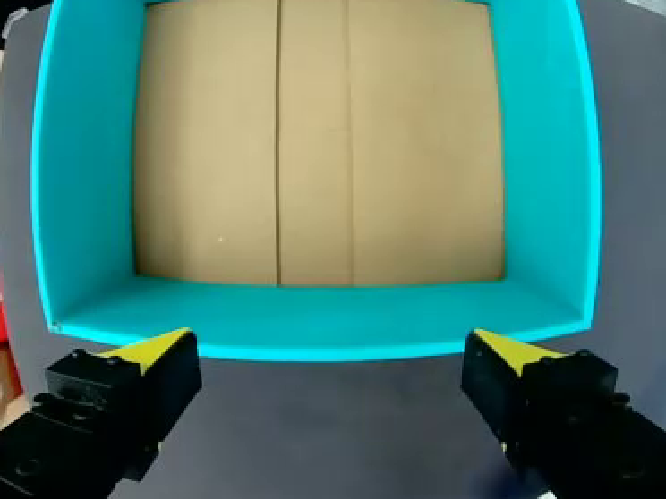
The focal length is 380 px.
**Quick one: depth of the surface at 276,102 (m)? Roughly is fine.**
about 0.32m

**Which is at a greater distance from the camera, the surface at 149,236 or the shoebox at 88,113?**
the surface at 149,236

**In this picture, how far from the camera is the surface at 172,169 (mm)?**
about 324mm

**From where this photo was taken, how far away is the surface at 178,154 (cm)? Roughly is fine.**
about 32cm

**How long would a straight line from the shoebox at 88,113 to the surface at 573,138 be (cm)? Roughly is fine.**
about 36cm

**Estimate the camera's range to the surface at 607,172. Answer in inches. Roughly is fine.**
about 13in

